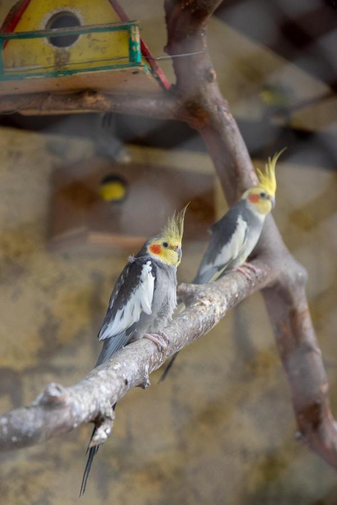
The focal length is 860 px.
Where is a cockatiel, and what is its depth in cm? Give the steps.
Position in the image: (142, 298)
Opposite edges: (79, 493), (185, 208)
Span in the image = sqrt((185 - 79)^2 + (493 - 208)^2) = 304 px
Actual span ≈ 29.0 cm
Depth = focal length * actual span / span in the image = 860 * 29.0 / 304 = 82.0 cm
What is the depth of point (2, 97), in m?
0.965
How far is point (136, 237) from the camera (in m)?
1.191
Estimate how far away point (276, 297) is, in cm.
108.6
